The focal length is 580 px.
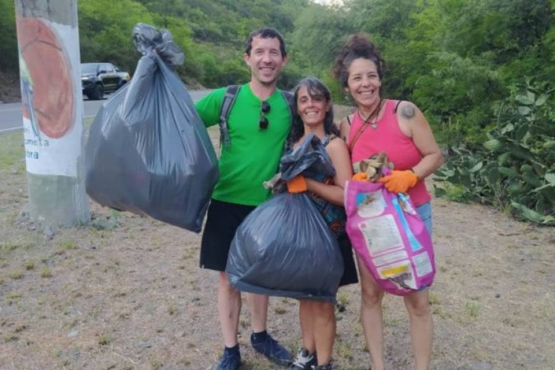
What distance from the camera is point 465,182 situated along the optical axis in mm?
7305

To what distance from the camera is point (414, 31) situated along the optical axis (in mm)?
11594

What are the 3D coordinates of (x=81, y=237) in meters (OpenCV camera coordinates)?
(-1.74, 0.46, 5.17)

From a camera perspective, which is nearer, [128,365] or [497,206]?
[128,365]

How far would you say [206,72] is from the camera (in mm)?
49031

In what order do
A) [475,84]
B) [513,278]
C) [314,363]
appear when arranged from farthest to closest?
[475,84]
[513,278]
[314,363]

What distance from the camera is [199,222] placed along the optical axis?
2764mm

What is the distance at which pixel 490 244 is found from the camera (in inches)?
218

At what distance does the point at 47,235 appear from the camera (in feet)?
16.8

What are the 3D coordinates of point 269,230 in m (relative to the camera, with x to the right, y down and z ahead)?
(-0.03, 0.20, 2.57)

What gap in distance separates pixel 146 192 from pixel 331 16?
1550cm

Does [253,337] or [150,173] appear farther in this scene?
[253,337]

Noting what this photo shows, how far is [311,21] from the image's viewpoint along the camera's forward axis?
17.3 meters

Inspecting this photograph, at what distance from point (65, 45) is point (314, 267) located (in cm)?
356

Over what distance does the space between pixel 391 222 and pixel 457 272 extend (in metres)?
2.56

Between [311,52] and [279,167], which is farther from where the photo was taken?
[311,52]

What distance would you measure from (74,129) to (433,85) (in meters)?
6.30

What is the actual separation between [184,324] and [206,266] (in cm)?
86

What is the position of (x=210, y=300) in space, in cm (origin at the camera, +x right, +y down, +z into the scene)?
(-47, 81, 409)

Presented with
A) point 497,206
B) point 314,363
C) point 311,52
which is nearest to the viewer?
point 314,363

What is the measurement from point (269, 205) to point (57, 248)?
2.92 metres

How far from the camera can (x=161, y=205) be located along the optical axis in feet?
8.66

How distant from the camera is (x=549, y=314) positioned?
397 centimetres
